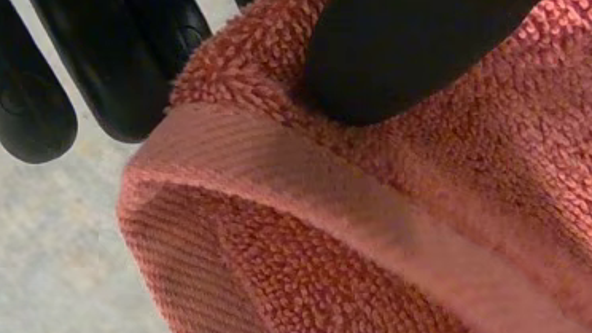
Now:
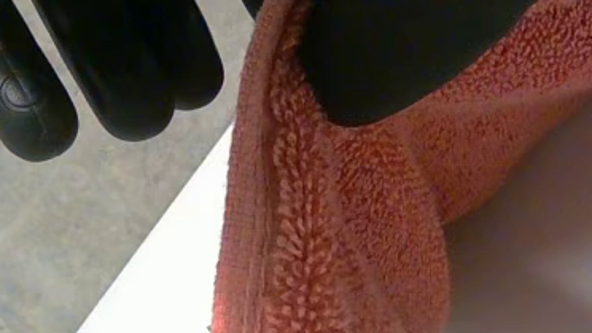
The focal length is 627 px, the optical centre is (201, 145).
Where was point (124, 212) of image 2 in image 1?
out of view
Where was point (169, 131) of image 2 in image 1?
hidden
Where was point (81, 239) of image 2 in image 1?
out of view
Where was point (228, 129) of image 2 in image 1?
hidden
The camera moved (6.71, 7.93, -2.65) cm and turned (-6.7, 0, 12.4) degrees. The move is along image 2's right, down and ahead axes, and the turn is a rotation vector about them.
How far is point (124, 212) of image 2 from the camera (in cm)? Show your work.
Match in image 1: out of view, so can't triangulate
Depth by eye ≈ 66.6 cm
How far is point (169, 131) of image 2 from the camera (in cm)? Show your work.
Match in image 1: hidden, so can't triangulate
Depth by eye ≈ 66.5 cm
